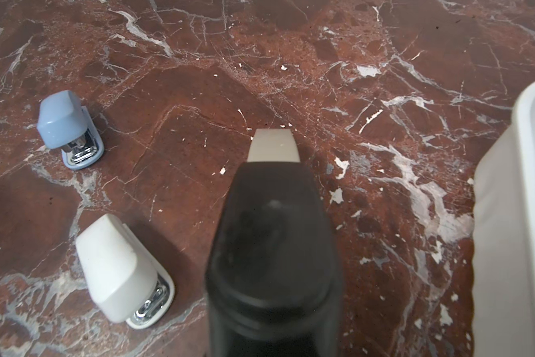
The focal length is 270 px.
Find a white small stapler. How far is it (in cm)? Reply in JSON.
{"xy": [110, 263], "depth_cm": 13.1}
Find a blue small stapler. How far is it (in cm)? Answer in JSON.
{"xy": [60, 116], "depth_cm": 18.2}
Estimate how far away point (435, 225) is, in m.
0.17
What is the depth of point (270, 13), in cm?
30.8
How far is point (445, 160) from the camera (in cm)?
19.8
